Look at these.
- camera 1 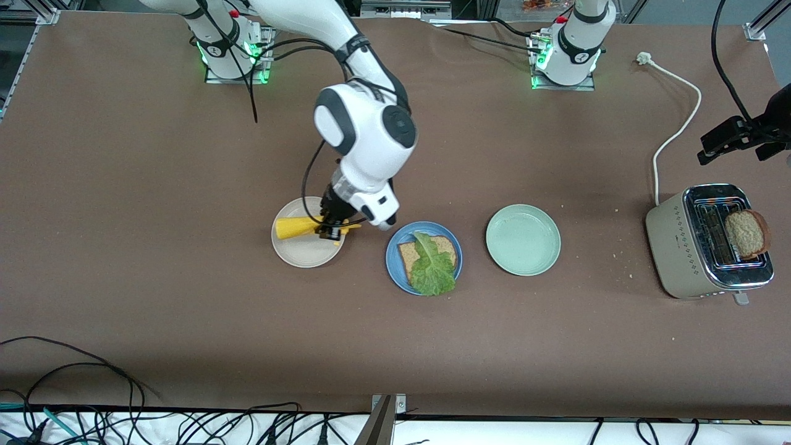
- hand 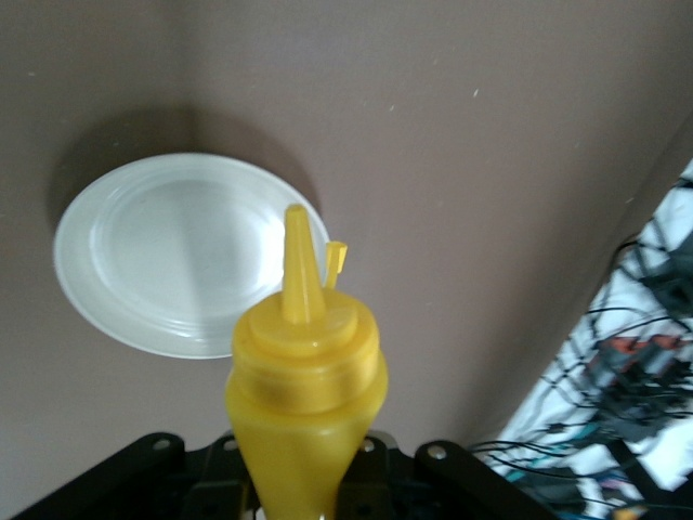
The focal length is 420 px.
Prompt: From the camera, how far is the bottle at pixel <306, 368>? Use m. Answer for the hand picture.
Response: 0.096 m

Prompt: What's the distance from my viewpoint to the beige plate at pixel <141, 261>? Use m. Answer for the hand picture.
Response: 0.331 m

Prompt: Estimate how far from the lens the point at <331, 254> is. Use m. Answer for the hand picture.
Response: 0.346 m

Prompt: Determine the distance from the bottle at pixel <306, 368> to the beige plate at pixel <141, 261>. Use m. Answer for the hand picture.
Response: 0.283 m

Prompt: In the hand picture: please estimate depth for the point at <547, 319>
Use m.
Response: 0.492 m

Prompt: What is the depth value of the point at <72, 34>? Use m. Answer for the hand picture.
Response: 0.239 m

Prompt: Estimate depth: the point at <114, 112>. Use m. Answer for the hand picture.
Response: 0.267 m

